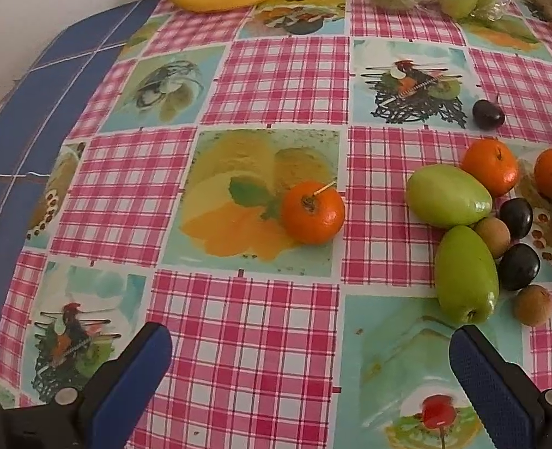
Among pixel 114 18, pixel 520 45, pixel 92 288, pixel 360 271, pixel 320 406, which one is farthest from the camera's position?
pixel 114 18

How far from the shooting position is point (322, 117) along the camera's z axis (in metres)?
0.26

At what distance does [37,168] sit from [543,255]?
0.48 meters

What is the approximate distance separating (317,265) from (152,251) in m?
0.12

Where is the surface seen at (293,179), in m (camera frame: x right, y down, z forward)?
(0.012, -0.032, 0.236)

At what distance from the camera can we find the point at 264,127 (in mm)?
261

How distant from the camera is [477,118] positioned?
0.22m

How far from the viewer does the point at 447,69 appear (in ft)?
0.87

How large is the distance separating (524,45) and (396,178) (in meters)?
0.27

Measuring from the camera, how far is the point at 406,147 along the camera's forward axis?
0.762 ft

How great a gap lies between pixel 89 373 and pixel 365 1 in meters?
0.48

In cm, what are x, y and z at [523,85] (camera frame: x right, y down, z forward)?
(24.0, -13.9, 24.2)

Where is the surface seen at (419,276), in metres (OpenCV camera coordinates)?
(0.087, 0.032, 0.189)

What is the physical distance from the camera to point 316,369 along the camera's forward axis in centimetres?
17.6

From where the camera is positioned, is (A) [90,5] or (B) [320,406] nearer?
(B) [320,406]

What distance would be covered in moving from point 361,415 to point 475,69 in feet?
1.03

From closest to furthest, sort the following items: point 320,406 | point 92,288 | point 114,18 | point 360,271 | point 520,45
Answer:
point 320,406, point 360,271, point 92,288, point 520,45, point 114,18

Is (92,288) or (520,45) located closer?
(92,288)

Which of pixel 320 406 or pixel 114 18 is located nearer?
pixel 320 406

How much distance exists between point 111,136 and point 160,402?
0.797ft

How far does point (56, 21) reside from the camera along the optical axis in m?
0.50

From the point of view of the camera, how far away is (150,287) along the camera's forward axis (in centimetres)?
21.7

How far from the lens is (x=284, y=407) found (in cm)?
16.9
